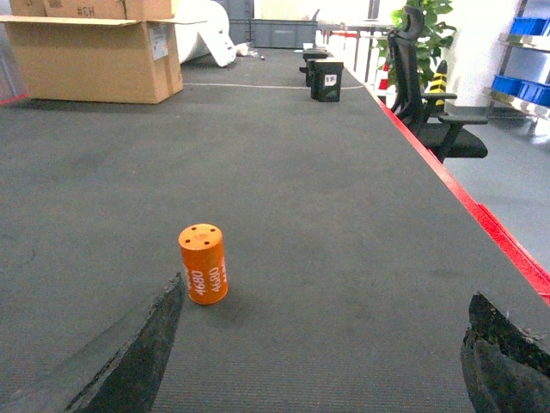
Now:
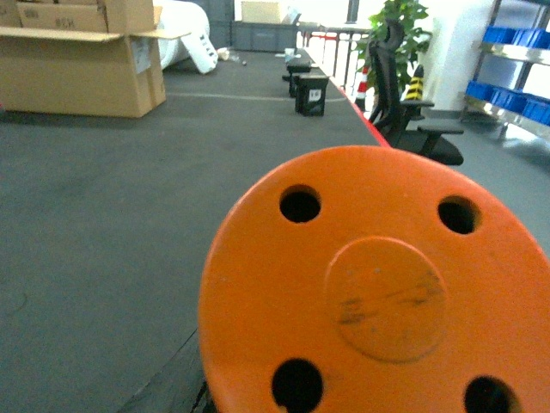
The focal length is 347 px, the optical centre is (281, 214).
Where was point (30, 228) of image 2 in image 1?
[43, 195]
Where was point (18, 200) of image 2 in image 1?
[34, 171]
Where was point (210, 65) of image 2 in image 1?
[229, 59]
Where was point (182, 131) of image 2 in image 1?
[197, 114]
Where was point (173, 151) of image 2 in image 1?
[186, 132]
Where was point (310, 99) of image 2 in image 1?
[325, 84]
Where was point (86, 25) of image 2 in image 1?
[105, 12]
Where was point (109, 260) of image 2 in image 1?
[116, 222]
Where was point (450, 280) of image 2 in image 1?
out of view
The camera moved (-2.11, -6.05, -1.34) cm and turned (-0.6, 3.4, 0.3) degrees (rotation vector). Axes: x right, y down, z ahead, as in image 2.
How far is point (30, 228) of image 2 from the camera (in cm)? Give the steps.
In image 1: (43, 195)
Lens distortion: small
With the camera's turn undone = (43, 195) rotated by (0.6, -3.4, -0.3) degrees = (11, 192)
Parallax in y = 192 − 228 = -36 px
Pixels from centre = 192 − 214 = -22 px
Depth = (focal length × move down − pixels from centre × move ahead) / parallax = (347 × (-6.05) − (-22) × (-1.34)) / (-36) = (-2099.35 − 29.48) / (-36) = -2128.83 / (-36) = 59.1 cm
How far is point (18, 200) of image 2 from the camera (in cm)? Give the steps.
In image 1: (34, 171)
Lens distortion: small
With the camera's turn undone = (34, 171) rotated by (0.6, -3.4, -0.3) degrees = (1, 167)
Parallax in y = 167 − 200 = -33 px
Pixels from centre = 167 − 214 = -47 px
Depth = (focal length × move down − pixels from centre × move ahead) / parallax = (347 × (-6.05) − (-47) × (-1.34)) / (-33) = (-2099.35 − 62.98) / (-33) = -2162.33 / (-33) = 65.5 cm
